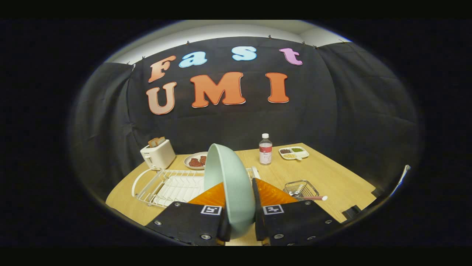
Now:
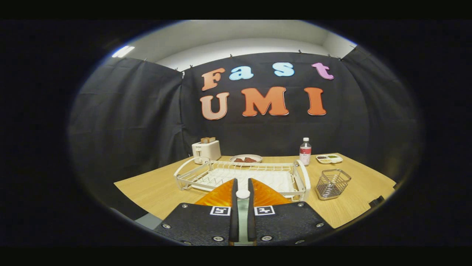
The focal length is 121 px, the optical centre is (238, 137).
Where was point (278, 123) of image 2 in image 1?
[234, 113]
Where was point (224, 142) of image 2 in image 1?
[177, 138]
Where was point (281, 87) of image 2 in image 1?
[237, 73]
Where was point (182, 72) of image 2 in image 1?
[133, 65]
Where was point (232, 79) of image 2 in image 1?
[182, 66]
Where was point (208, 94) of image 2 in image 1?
[154, 86]
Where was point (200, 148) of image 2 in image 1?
[149, 154]
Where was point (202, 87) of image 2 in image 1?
[149, 79]
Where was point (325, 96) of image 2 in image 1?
[289, 83]
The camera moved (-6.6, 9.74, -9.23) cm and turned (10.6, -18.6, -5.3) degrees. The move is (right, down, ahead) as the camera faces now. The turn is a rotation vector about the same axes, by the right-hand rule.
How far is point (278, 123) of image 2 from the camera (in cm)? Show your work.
Match in image 1: (234, 113)
Lens distortion: small
Corrected for the turn = (234, 113) rotated by (-10.6, 18.6, 5.3) degrees = (275, 137)
Parallax in y = 137 - 123 = 14 px
Pixels from centre = 137 - 137 = 0 px
Depth = (focal length * move down - pixels from centre * move ahead) / parallax = (121 * 9.74 - 0 * (-9.23)) / 14 = (1178.54 - 0) / 14 = 1178.54 / 14 = 84.2 cm
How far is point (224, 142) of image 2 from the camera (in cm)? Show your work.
Match in image 1: (177, 138)
Lens distortion: too large to triangulate
Estimated depth: about 100.8 cm
